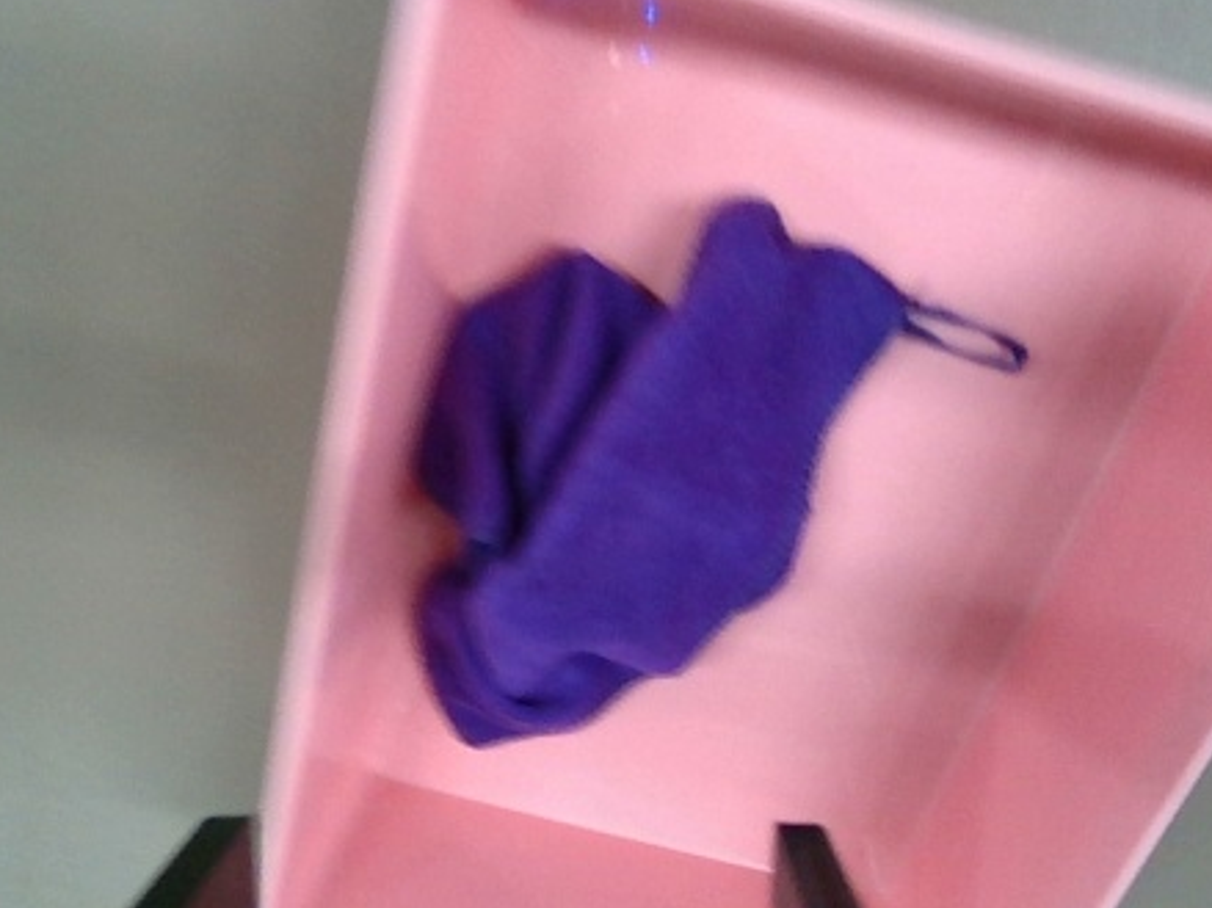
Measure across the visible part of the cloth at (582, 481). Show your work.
Physical span: about 18.7 cm
Edge pixels: (418, 630), (840, 249)
Span in pixels = sqrt((840 - 418)^2 + (630 - 249)^2) = 569 px
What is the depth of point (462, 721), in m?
0.39
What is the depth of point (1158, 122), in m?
0.24
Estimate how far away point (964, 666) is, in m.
0.39
